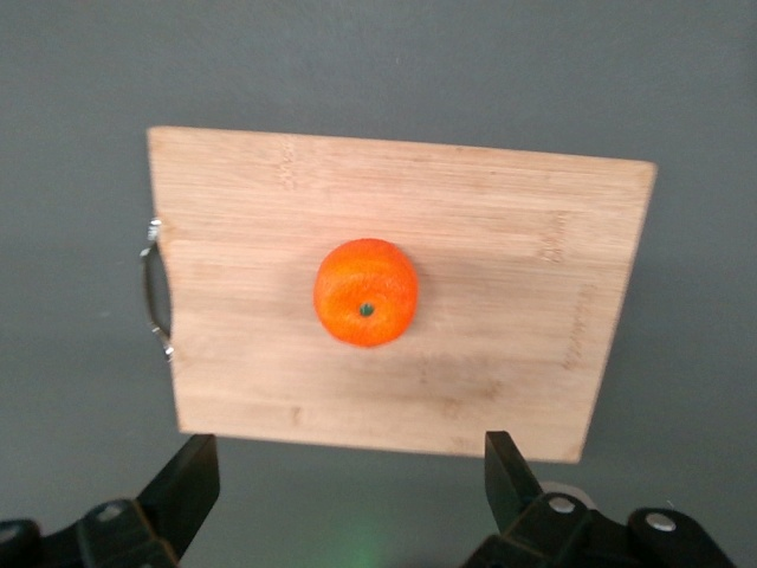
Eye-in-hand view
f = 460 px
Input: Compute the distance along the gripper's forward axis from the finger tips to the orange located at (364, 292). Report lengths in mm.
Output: about 112 mm
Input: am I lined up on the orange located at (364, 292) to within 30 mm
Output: no
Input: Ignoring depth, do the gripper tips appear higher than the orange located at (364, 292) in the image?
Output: no
